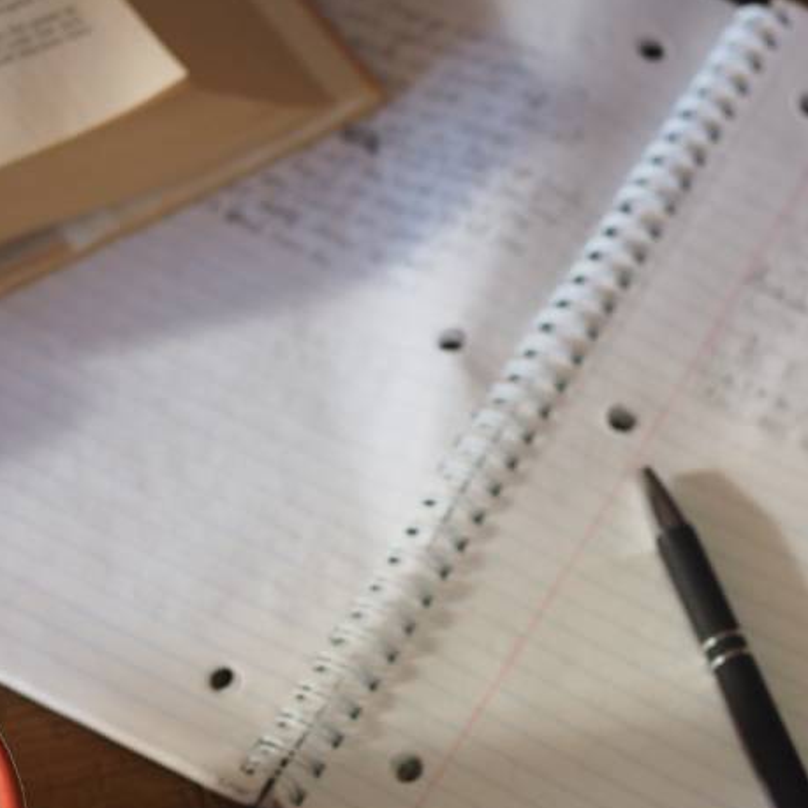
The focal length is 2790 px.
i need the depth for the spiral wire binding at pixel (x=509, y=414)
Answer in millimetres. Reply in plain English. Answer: Roughly 691 mm from the viewpoint.
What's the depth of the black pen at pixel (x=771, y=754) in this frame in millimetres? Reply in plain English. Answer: Its depth is about 641 mm.
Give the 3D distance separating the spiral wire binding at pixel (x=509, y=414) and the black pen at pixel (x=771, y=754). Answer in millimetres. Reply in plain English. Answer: My estimate is 109 mm.
